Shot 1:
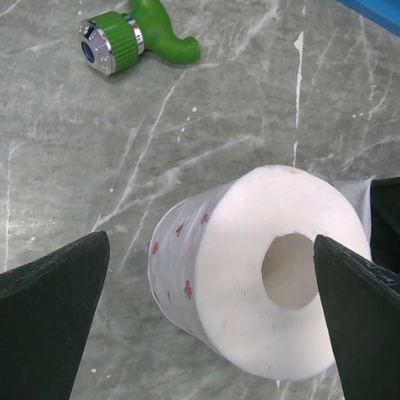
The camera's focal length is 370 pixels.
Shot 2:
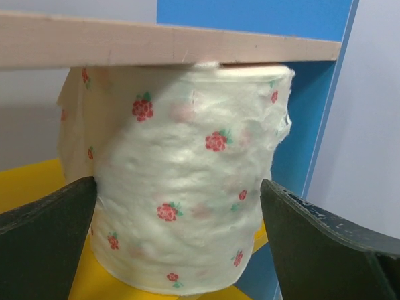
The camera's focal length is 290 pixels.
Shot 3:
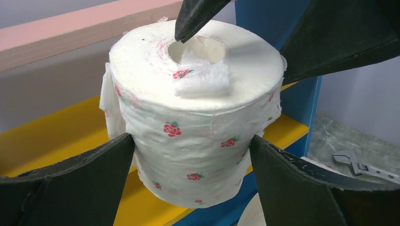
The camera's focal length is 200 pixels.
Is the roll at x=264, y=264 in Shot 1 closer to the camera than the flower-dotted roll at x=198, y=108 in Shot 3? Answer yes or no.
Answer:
No.
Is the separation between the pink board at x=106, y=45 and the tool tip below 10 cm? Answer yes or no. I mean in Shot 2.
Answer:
Yes.
